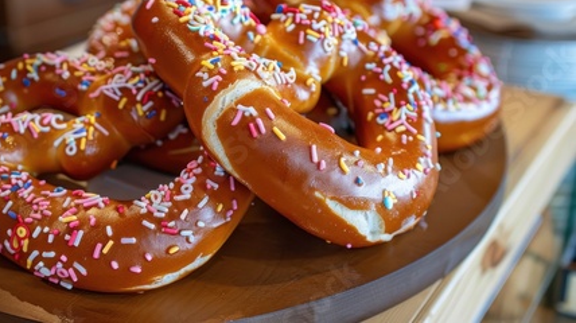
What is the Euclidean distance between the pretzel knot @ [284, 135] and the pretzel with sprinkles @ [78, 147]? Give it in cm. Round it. Approx. 10 cm.
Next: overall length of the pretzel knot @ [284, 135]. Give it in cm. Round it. Approx. 15 cm.
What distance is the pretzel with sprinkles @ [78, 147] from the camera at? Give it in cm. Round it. Approx. 49 cm.
